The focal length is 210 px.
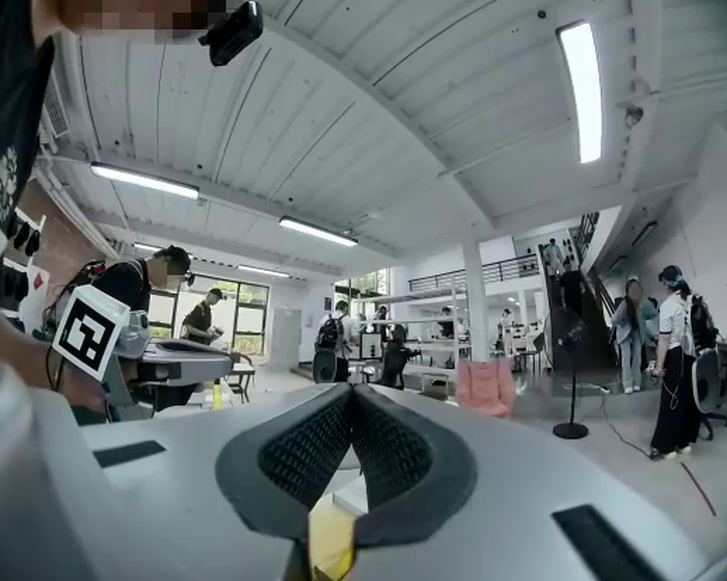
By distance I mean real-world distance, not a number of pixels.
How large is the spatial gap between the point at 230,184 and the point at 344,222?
1741 mm

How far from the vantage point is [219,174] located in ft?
6.631

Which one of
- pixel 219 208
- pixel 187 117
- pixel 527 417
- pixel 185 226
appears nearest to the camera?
pixel 187 117

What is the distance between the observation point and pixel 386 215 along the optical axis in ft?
10.045

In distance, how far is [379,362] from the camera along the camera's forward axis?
137.93 inches

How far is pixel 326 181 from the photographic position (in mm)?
2313

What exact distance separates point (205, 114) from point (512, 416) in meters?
4.738

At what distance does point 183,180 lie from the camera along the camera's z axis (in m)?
1.876

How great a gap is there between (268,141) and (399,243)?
290.7 centimetres

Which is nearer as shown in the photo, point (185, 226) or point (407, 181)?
point (407, 181)

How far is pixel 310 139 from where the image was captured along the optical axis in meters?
1.688

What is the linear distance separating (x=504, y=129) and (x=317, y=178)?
197.8cm

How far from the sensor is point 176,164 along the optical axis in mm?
1719

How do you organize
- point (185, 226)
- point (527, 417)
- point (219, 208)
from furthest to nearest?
point (185, 226) → point (219, 208) → point (527, 417)

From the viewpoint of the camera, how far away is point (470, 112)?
1.343 metres

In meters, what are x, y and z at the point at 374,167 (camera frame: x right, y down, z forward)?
(0.124, -1.307, 2.080)

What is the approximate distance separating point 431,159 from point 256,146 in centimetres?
167.7

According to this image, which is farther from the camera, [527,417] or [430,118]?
[527,417]

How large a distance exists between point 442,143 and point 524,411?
133.91 inches

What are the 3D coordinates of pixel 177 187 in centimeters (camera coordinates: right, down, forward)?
(-188.0, -104.6, 158.8)

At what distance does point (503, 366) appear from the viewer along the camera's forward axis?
229.4 centimetres

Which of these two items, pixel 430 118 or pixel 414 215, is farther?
pixel 414 215

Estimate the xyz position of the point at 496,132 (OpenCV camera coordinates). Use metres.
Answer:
(1.219, -1.407, 1.492)
